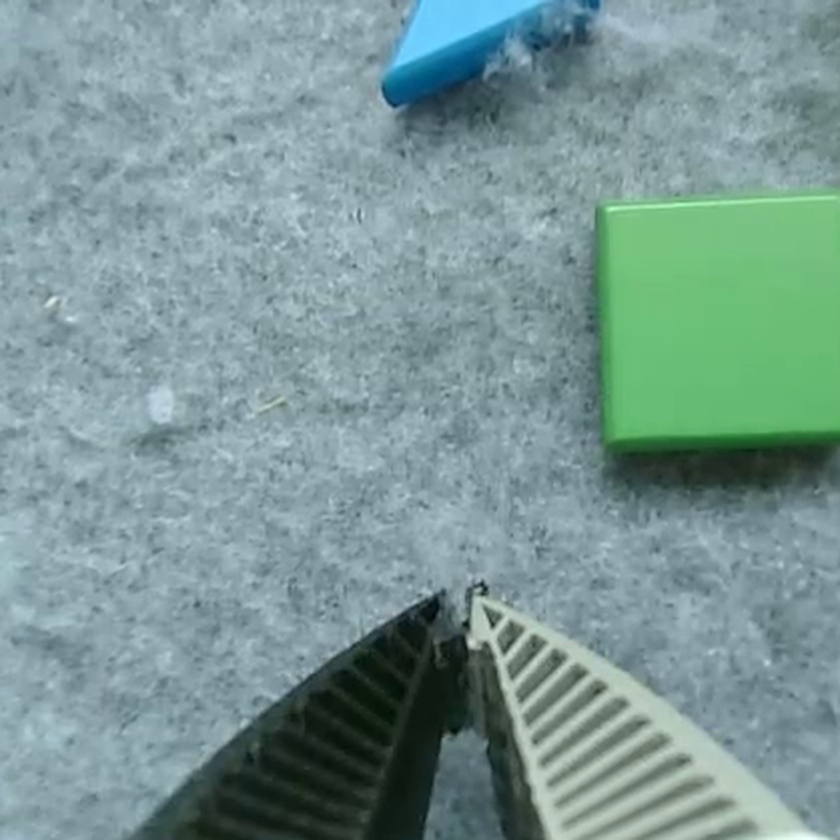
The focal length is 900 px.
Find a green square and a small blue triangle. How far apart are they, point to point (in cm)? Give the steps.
Green square: at (732, 319), depth ≈ 12.4 cm
Small blue triangle: at (464, 37), depth ≈ 13.0 cm
Gap in the image plane ≈ 5.6 cm
Depth gap = 13.0 - 12.4 = 0.6 cm
Total distance = √(gap in the image plane² + depth gap²) = √(5.6² + 0.6²) = 5.6 cm
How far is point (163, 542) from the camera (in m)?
0.138
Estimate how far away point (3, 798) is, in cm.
13.7
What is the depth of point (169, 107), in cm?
14.3
